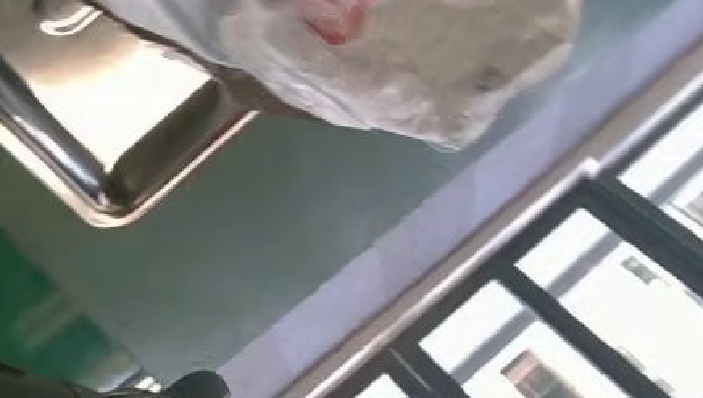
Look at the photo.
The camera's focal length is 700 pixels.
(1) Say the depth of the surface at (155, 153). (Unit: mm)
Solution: 257 millimeters.
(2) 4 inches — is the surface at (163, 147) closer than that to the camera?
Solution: No.
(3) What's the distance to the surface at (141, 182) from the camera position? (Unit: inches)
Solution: 10.0 inches.
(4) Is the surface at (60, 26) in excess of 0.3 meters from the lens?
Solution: No.
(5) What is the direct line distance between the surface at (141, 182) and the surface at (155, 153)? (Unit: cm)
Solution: 1.2 centimeters.
